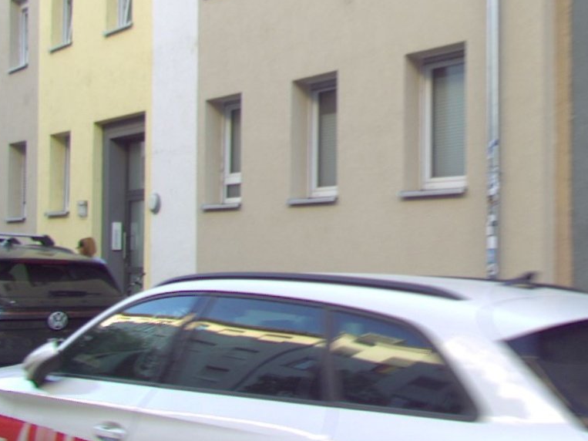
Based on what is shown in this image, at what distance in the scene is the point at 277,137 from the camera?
934 centimetres

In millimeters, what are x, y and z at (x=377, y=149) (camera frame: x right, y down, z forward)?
(888, -716, 8051)

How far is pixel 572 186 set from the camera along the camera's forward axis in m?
6.42

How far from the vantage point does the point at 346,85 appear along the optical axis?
8460mm

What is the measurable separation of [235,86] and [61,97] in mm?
5062

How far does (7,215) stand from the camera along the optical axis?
15.6 meters

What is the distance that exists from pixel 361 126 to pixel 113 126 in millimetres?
5835

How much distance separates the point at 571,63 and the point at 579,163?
0.87 meters

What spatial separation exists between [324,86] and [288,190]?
4.10 ft

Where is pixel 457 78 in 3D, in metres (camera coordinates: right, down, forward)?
(1.68, -1.42, 7.72)

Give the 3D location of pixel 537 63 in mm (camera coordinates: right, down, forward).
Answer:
(2141, -1347, 6549)

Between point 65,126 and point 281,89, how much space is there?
230 inches

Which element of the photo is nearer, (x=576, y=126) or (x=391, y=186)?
(x=576, y=126)

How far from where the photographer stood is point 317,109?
932 cm

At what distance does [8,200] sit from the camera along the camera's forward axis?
15629 mm

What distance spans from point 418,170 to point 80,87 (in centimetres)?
751

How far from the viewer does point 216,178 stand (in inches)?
416

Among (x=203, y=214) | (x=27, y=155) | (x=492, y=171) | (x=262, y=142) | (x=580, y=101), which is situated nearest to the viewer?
(x=580, y=101)

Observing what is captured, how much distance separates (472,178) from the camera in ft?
24.5

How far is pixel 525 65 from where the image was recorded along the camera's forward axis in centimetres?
667

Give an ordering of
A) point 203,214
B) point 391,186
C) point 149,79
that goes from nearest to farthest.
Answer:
point 391,186 < point 203,214 < point 149,79

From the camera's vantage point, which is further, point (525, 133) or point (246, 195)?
point (246, 195)
